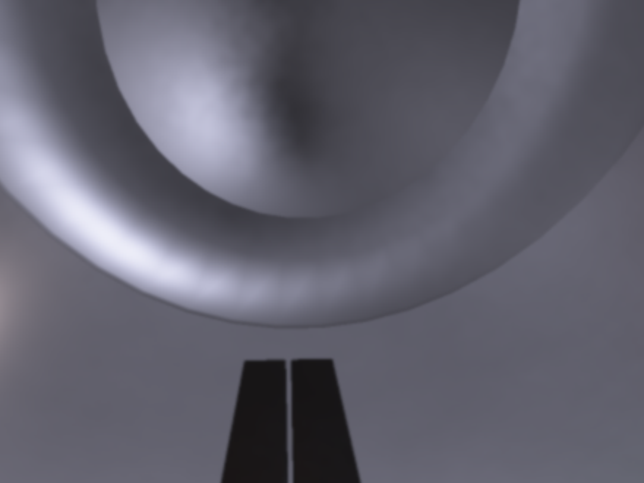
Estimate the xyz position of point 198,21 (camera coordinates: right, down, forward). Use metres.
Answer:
(-0.042, -0.073, 0.131)

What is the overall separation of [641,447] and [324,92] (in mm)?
380

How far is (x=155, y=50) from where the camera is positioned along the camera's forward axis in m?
0.134

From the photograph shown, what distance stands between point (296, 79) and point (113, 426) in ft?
0.802

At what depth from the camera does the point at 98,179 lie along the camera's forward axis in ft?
0.486

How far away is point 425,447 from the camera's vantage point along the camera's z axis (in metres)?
0.303

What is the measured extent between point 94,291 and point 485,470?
1.064 ft

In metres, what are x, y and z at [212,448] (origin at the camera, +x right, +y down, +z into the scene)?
(-0.078, 0.147, 0.276)

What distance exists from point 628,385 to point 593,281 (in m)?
0.113

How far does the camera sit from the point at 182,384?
0.773 ft

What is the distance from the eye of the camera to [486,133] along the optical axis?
16.4cm

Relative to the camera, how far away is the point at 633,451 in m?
0.337

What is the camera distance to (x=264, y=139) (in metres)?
0.156

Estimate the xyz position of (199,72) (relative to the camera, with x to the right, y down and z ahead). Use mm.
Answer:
(-44, -60, 140)

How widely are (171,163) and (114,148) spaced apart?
0.021 m

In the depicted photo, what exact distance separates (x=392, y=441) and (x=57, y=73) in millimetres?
296

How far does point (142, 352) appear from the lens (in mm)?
217

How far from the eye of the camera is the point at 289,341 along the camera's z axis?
0.739 feet
